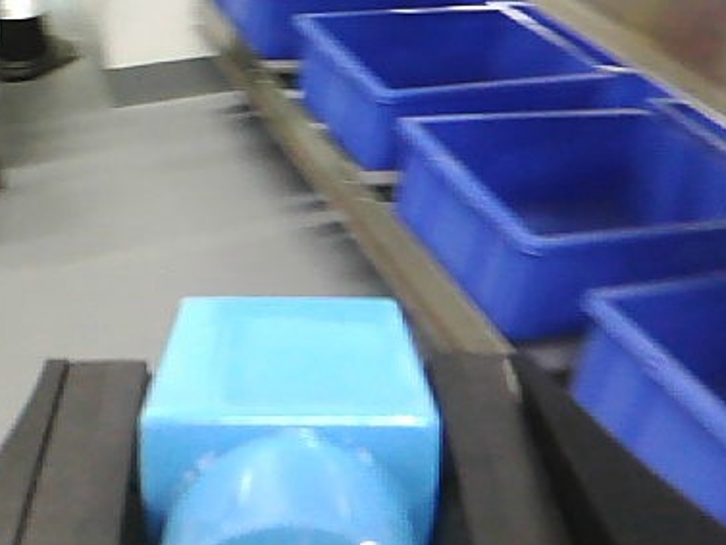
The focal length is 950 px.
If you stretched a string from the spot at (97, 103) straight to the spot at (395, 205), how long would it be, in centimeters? 132.5 centimeters
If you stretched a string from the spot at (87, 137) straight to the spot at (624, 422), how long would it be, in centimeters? 171.2 centimeters
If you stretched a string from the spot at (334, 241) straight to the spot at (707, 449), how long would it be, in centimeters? 118.7 centimeters
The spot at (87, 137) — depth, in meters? 2.345 meters
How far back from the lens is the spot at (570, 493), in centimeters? 9.3 centimeters
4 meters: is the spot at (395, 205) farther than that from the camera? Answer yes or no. no
